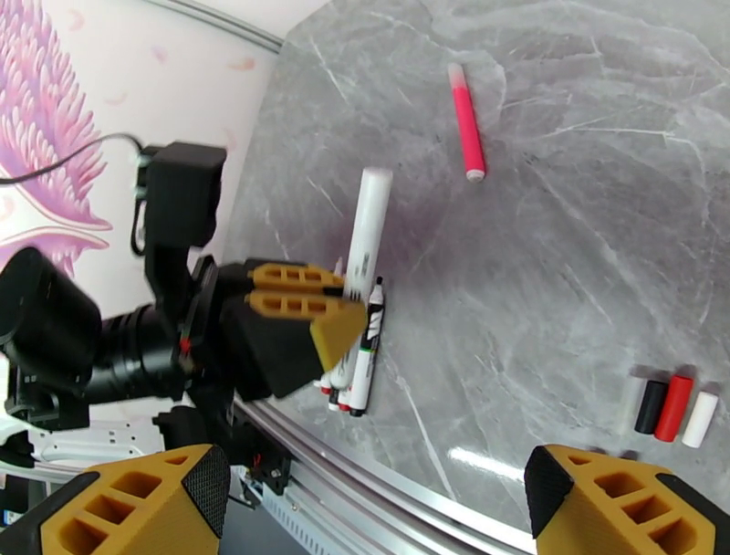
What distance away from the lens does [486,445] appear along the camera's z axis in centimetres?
25.9

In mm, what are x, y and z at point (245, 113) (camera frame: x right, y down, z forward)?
(-281, -360, 751)

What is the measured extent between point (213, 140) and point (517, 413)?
745 millimetres

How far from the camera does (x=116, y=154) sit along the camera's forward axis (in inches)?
22.91

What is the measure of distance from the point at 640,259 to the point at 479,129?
179 millimetres

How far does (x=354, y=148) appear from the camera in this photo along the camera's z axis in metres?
0.44

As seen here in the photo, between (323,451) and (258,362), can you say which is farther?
(323,451)

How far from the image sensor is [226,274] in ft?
0.70

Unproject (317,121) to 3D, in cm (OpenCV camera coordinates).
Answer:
(-8.3, -22.5, 51.9)

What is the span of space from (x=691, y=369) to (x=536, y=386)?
0.372 feet

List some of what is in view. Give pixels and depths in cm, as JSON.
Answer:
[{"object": "white pen", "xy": [366, 228], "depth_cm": 21.6}, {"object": "pink pen", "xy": [467, 122], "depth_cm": 30.8}]

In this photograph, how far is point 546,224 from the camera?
0.839 ft

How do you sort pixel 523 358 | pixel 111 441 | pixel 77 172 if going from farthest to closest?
pixel 77 172 > pixel 111 441 > pixel 523 358

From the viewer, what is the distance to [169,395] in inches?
7.68

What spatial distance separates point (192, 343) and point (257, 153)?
1.853ft

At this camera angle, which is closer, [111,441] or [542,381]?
[542,381]

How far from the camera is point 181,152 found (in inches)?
6.03

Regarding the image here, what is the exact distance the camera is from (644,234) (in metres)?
0.20
